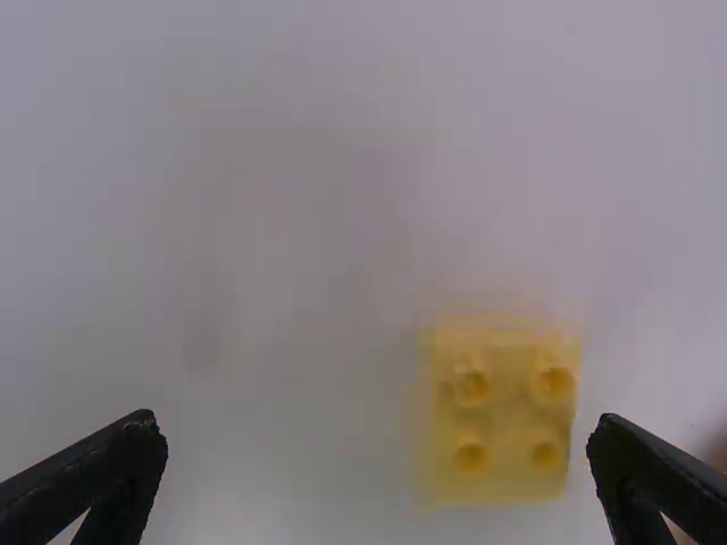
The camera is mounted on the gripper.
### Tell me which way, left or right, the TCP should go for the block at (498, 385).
Right.

